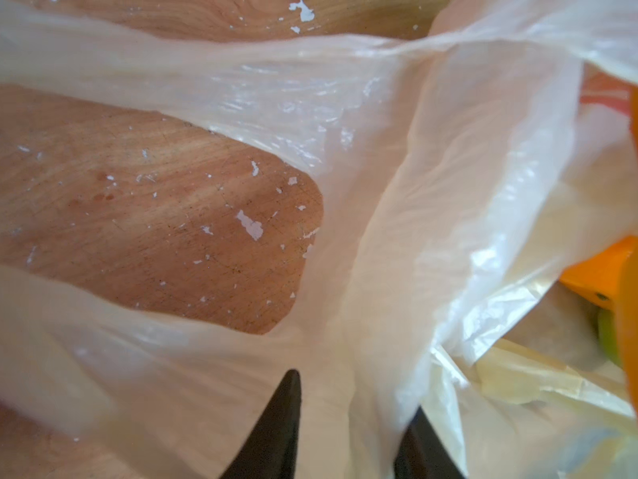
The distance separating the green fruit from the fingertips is 19.8 centimeters.
